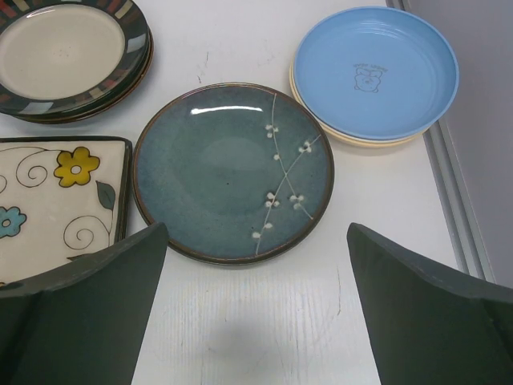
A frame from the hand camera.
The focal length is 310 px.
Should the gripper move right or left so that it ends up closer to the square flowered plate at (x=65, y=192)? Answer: Left
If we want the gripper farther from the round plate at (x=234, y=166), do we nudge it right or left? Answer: Right
